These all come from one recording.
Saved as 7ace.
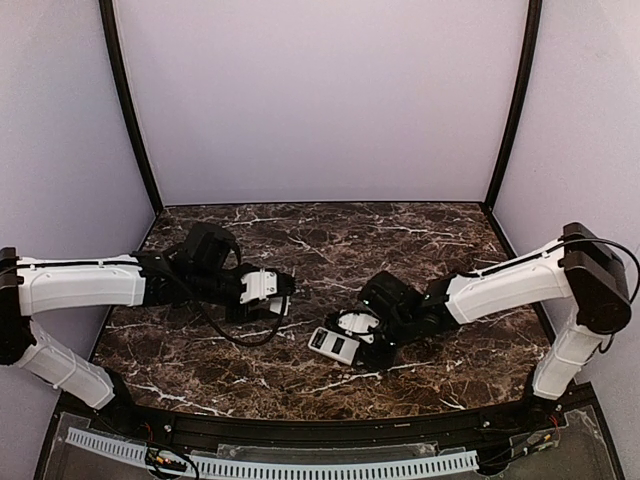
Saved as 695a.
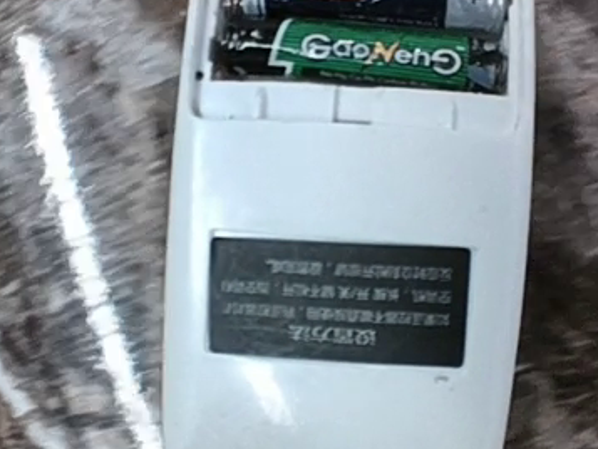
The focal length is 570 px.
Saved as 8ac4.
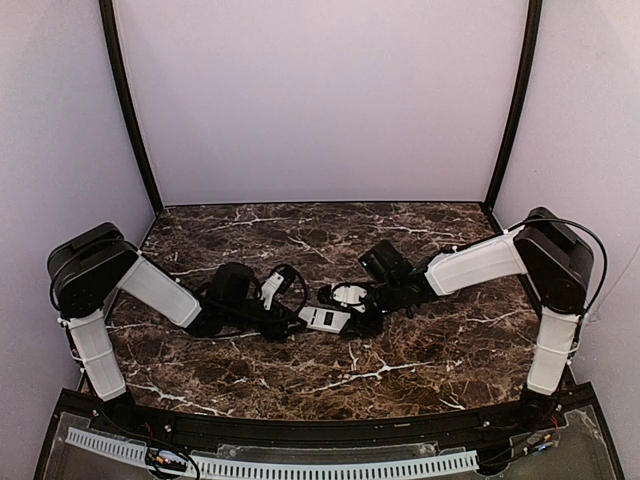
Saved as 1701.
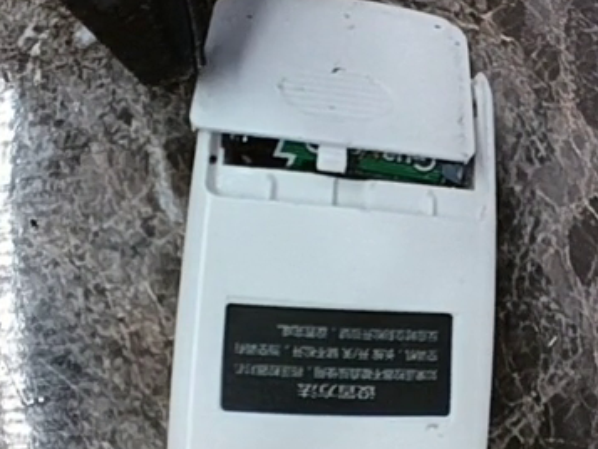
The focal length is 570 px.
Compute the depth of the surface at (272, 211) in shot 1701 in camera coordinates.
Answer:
approximately 9.3 cm
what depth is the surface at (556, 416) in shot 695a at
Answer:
approximately 10.3 cm
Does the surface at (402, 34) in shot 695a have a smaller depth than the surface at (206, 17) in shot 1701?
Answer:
yes
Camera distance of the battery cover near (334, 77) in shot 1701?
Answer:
approximately 9.7 cm
